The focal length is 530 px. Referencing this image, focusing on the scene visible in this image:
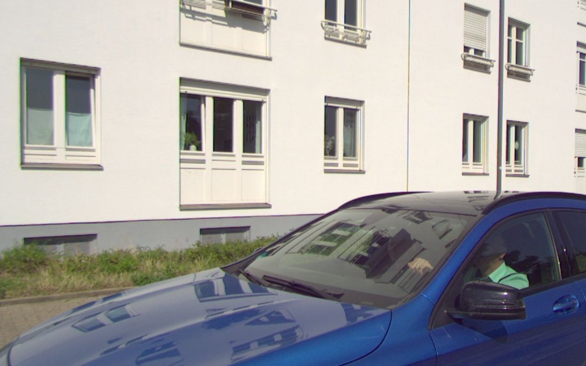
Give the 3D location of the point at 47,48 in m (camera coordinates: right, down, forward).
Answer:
(-3.71, -1.97, 8.59)

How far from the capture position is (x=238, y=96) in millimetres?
10353

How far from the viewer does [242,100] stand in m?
12.4

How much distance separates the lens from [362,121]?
11879mm

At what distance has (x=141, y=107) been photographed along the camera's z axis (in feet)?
30.5

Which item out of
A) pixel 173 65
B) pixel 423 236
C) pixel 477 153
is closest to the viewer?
pixel 423 236

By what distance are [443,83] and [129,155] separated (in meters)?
7.84

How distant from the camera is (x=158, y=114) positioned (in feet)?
31.1

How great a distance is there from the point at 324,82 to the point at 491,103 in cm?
563

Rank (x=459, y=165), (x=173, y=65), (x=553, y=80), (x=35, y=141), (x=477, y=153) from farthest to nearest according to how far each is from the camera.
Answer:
1. (x=553, y=80)
2. (x=477, y=153)
3. (x=459, y=165)
4. (x=173, y=65)
5. (x=35, y=141)

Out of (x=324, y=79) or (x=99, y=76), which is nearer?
(x=99, y=76)

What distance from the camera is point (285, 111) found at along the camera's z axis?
10.7 m

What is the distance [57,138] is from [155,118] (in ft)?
5.00

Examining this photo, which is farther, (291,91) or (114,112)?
(291,91)

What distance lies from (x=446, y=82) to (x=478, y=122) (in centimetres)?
216

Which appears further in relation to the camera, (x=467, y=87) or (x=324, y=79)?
(x=467, y=87)

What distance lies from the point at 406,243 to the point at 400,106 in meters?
9.40

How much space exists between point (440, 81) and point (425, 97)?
2.20 ft

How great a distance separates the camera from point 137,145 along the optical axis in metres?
9.27

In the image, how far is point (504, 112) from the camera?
47.3 feet

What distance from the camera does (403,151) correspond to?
12.4m

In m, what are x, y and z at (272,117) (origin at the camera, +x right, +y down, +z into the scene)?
(-0.37, -1.25, 10.61)

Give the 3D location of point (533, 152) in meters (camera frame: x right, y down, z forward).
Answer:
(7.19, -0.88, 15.16)
